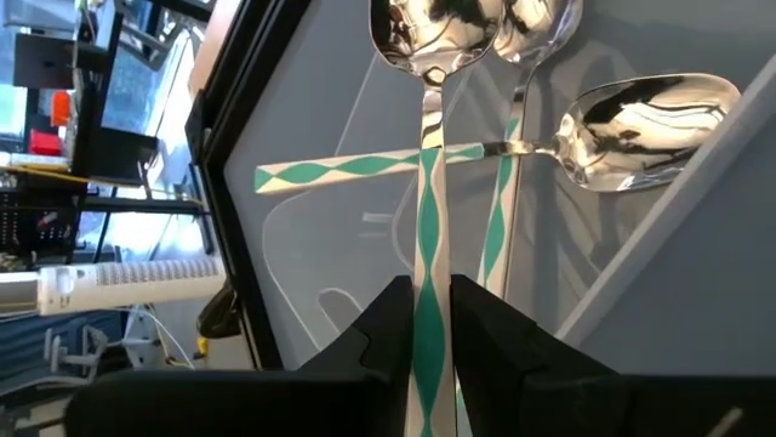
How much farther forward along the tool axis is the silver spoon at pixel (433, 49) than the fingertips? That'd be 0.035 meters.
